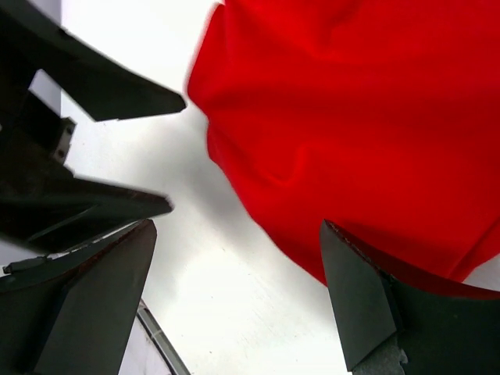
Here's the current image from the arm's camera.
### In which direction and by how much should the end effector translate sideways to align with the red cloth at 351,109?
Right: 0.06 metres.

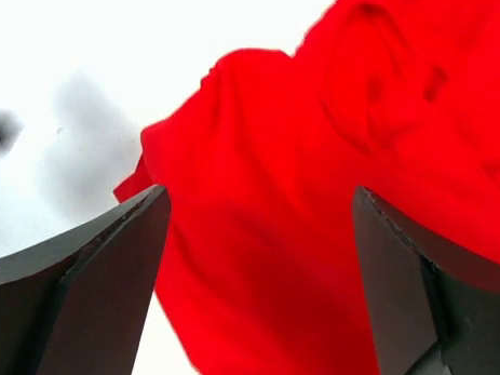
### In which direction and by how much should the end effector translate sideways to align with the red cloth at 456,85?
Right: 0.10 metres.

